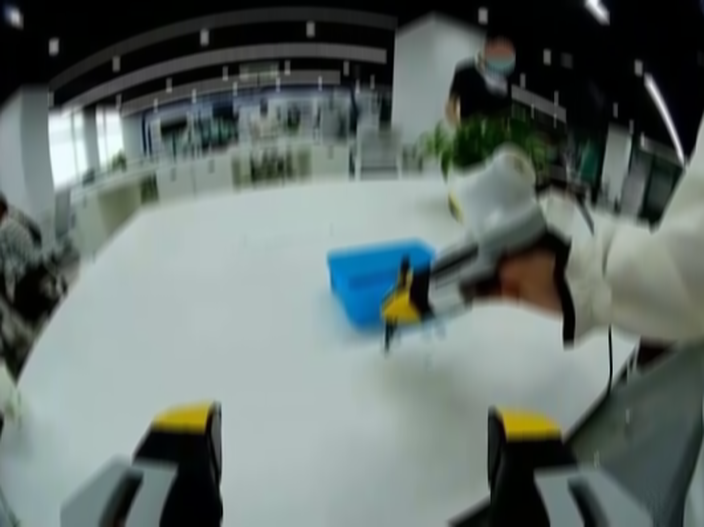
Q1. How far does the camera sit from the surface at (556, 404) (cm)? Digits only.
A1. 22.7

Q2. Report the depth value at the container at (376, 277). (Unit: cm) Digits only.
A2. 45.8

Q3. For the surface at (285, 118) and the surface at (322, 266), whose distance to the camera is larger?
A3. surface at (285, 118)

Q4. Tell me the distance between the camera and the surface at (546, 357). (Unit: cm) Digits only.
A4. 29.5

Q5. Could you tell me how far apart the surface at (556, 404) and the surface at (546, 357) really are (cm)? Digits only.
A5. 8.2

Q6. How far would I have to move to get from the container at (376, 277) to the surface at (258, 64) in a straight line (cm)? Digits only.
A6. 584.4

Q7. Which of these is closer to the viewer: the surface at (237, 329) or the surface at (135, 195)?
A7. surface at (237, 329)

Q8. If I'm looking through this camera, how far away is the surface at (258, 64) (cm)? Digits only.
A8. 429.3

